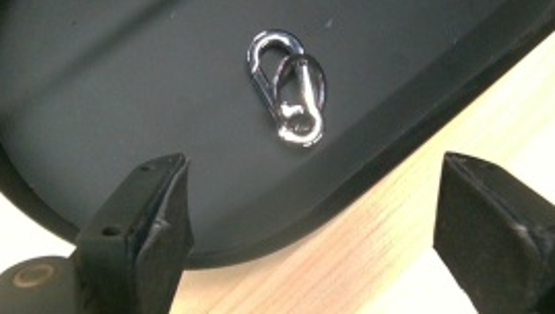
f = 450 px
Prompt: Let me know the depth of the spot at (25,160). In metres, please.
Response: I'd estimate 0.160 metres.

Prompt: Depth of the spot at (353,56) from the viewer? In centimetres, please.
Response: Looks like 19.1 centimetres.

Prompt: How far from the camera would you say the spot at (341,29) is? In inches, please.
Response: Looks like 7.5 inches.

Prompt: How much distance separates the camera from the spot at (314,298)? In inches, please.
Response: It's about 7.0 inches away.

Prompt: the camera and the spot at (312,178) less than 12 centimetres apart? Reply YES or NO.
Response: NO

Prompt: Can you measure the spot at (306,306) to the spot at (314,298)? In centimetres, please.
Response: Around 0.5 centimetres, point to point.

